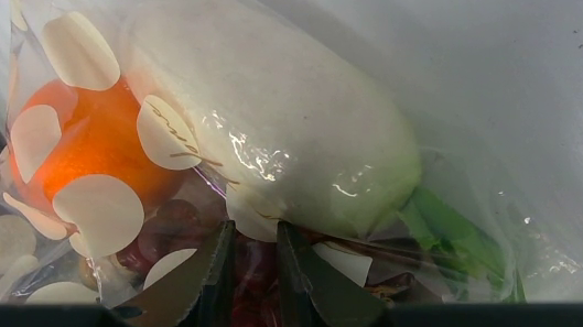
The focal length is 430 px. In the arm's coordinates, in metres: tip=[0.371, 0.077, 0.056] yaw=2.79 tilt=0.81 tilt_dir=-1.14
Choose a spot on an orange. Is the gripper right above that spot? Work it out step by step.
Orange: at (99, 143)
Going straight down, the gripper lands at: (255, 232)
Offset right in the picture ~ -0.047 m
Offset up in the picture ~ 0.030 m
Picture right, in the arm's axes = (cos(yaw), sin(yaw)) = (cos(2.79), sin(2.79)) = (-0.939, 0.344)
Picture up, in the arm's axes = (-sin(yaw), cos(yaw)) = (-0.344, -0.939)
Move = offset right * picture right + offset up * picture up = -0.047 * (-0.939, 0.344) + 0.030 * (-0.344, -0.939) = (0.034, -0.044) m
Target = tip + move = (0.371, 0.077) + (0.034, -0.044) = (0.405, 0.033) m
Length of the move = sqrt(0.034**2 + (-0.044)**2) = 0.056 m
Lined up (within 0.02 m)? 0.056 >= 0.02, so no
